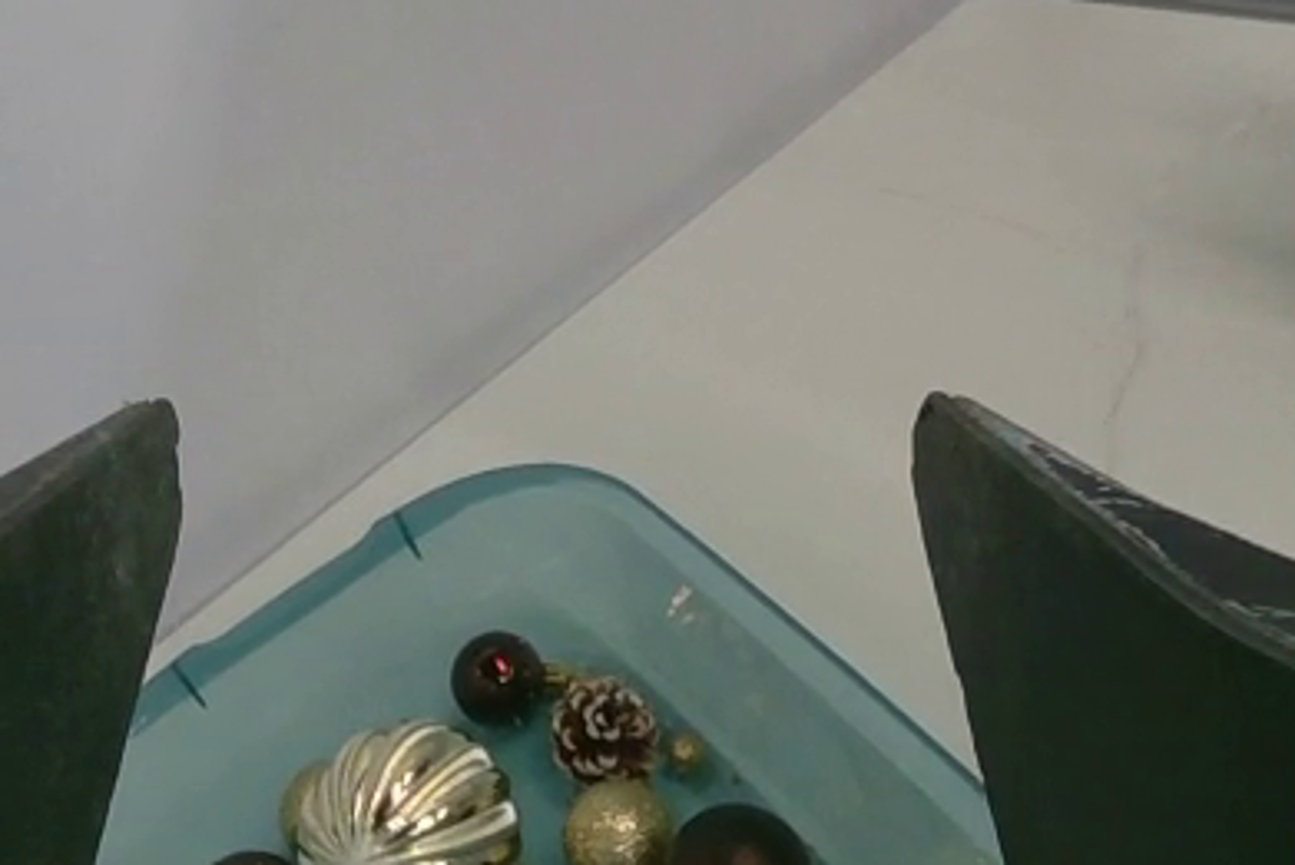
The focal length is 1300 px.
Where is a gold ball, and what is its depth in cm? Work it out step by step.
Position in the image: (621, 830)
Edge pixels: (564, 840), (670, 840)
Apparent span = 670 - 564 = 106 px
Physical span: about 3.5 cm
Depth = focal length * physical span / apparent span = 1300 * 3.5 / 106 = 42.9 cm
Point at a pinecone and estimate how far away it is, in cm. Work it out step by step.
Position in the image: (604, 730)
Edge pixels: (551, 729), (657, 729)
Apparent span = 657 - 551 = 106 px
Physical span: about 3.8 cm
Depth = focal length * physical span / apparent span = 1300 * 3.8 / 106 = 46.6 cm
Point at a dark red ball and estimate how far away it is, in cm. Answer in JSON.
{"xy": [736, 863], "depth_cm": 39.6}
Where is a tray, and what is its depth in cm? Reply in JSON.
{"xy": [554, 555], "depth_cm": 51.0}
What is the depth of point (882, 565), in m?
0.521
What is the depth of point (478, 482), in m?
0.517
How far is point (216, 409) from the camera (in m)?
0.645
